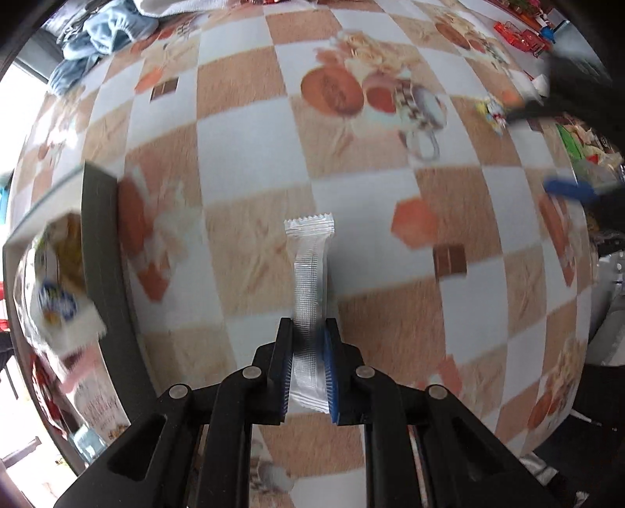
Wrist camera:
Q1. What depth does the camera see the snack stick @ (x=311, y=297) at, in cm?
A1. Its depth is about 11.8 cm.

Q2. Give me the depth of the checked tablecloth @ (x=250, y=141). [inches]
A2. Estimated at 5.1 in.

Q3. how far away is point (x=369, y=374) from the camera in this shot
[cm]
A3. 7.4 cm or so.

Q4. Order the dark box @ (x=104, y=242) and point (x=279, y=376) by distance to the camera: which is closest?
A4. Looks like point (x=279, y=376).

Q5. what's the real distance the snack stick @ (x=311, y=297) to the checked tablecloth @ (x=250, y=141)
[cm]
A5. Straight line: 9.8 cm.

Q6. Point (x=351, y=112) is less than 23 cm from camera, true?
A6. yes

